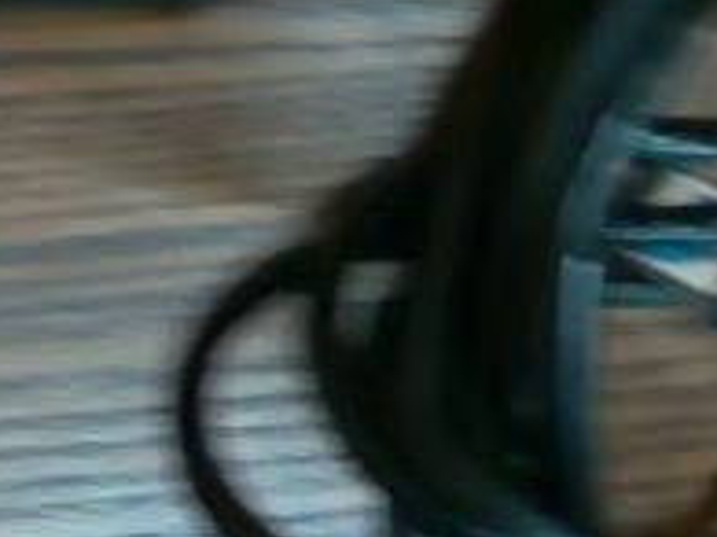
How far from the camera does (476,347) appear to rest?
118 mm

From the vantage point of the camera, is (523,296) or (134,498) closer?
(523,296)

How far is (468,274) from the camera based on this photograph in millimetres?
118

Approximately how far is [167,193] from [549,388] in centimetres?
4.5

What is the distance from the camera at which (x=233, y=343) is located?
0.437 feet

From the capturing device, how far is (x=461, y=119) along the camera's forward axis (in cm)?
12.5

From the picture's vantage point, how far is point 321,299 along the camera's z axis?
0.126 metres

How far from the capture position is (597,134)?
11.1 cm

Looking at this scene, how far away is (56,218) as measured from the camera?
0.416 feet

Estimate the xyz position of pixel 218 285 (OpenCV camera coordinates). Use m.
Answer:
(-0.015, 0.002, 0.131)

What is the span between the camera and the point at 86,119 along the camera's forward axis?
125 mm

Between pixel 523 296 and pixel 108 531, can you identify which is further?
pixel 108 531

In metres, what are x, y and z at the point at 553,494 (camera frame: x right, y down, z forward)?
(0.019, 0.022, 0.116)

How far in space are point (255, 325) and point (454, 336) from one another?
0.085 feet

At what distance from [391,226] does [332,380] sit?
0.018 m

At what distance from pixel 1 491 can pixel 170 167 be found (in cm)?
4.1

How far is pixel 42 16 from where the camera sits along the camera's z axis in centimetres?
12.2

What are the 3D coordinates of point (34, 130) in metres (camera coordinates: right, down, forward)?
(-0.032, -0.014, 0.124)

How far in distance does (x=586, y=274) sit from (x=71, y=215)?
5.3cm
